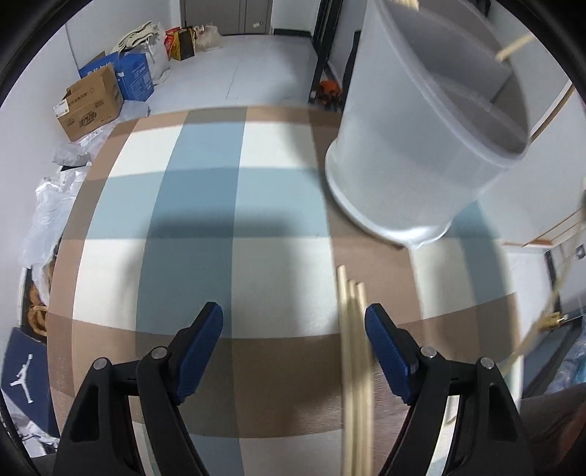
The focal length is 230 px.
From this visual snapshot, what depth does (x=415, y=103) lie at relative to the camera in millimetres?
63

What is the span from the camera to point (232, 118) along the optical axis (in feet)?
0.624

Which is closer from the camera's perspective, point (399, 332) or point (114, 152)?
point (399, 332)

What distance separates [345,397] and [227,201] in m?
0.150

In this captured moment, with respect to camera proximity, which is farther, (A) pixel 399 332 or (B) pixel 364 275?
(B) pixel 364 275

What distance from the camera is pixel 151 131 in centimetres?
17.4

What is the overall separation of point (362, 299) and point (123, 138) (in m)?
0.269

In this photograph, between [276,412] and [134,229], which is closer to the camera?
[276,412]

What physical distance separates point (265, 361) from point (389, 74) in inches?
6.02

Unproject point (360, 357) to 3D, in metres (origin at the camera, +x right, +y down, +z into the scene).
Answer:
(0.041, 0.064, 0.120)

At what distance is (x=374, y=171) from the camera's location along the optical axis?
11.1 cm

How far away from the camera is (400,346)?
2.97 inches

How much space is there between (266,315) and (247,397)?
51 mm

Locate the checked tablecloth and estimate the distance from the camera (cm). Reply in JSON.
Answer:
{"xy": [220, 220], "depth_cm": 14.7}

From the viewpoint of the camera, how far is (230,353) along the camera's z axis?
116 mm

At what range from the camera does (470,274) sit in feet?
0.507

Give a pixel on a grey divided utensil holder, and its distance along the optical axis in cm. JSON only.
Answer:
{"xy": [421, 147], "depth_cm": 7.8}

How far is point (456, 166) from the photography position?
0.248 feet

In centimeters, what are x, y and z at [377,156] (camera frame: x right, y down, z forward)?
(4.3, -4.8, 10.2)
